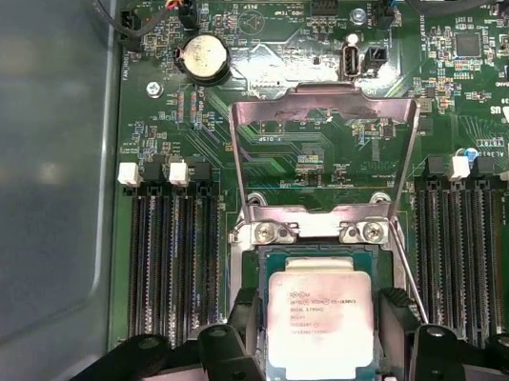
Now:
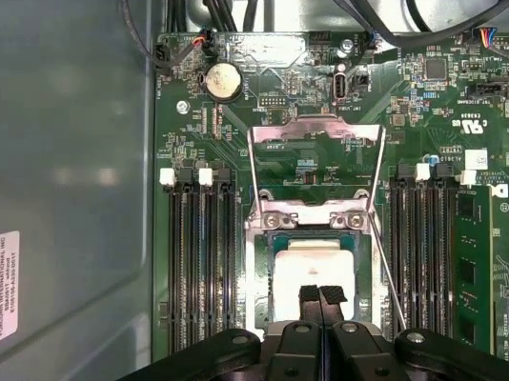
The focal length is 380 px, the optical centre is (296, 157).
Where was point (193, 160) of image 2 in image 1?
[166, 156]
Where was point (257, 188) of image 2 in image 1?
[245, 189]
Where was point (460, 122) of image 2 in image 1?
[501, 109]
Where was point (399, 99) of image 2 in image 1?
[424, 81]
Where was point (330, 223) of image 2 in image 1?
[340, 235]
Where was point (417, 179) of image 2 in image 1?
[454, 177]
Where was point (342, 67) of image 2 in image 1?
[354, 37]
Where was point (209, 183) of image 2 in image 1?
[182, 182]
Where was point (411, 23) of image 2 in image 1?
out of view
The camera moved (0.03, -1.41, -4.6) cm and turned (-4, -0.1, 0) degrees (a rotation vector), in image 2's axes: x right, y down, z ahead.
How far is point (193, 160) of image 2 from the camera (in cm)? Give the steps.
In image 1: (166, 156)
Lens distortion: small
Corrected for the turn = (166, 156) rotated by (4, 0.1, 0) degrees = (166, 129)
Parallax in y = 129 − 160 = -31 px
Pixels from centre = 129 − 157 = -28 px
Depth = (focal length × move down − pixels from centre × move ahead) ÷ parallax = (380 × (-1.41) − (-28) × (-4.6)) ÷ (-31) = (-535.8 − 128.8) ÷ (-31) = -664.6 ÷ (-31) = 21.4 cm
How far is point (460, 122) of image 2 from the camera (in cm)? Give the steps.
In image 1: (501, 109)
Lens distortion: small
Corrected for the turn = (501, 109) rotated by (4, 0.1, 0) degrees = (504, 82)
Parallax in x = 504 − 460 = 44 px
Pixels from centre = 504 − 296 = 208 px
Depth = (focal length × move right − pixels from centre × move ahead) ÷ parallax = (380 × 0.03 − 208 × (-4.6)) ÷ 44 = (11.4 − (-956.8)) ÷ 44 = 968.2 ÷ 44 = 22.0 cm
